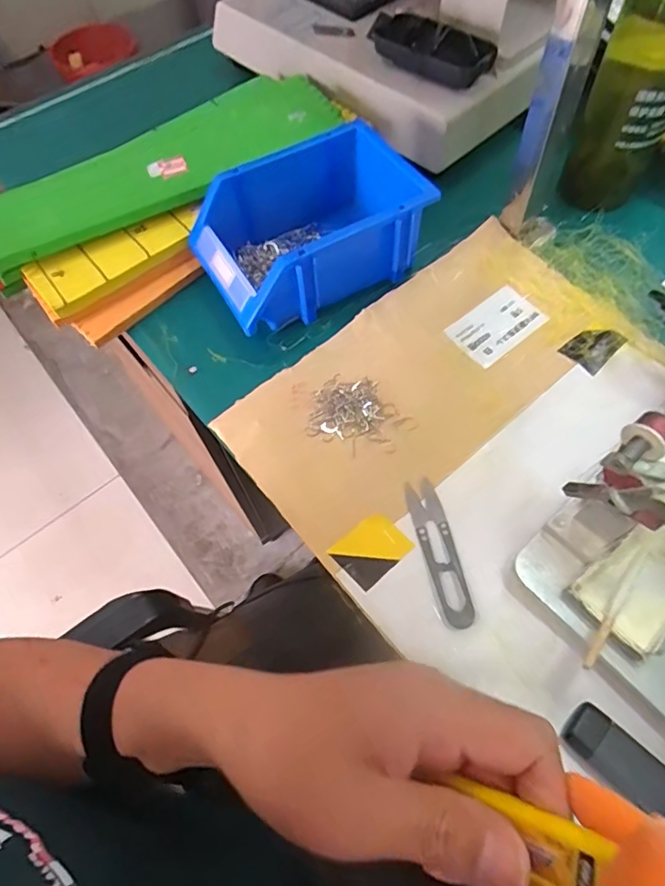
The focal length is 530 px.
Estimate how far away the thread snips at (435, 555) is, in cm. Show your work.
Edge pixels: (421, 480), (466, 629)
Physical size ≈ 10.3 cm
Apparent size = sqrt((466 - 421)^2 + (629 - 480)^2) = 156 px
Distance = focal length * physical size / apparent size = 530 * 10.3 / 156 = 35.0 cm
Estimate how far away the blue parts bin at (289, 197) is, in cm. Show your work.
Edge pixels: (212, 282), (429, 180)
Physical size ≈ 20.6 cm
Apparent size = sqrt((429 - 212)^2 + (282 - 180)^2) = 240 px
Distance = focal length * physical size / apparent size = 530 * 20.6 / 240 = 45.5 cm
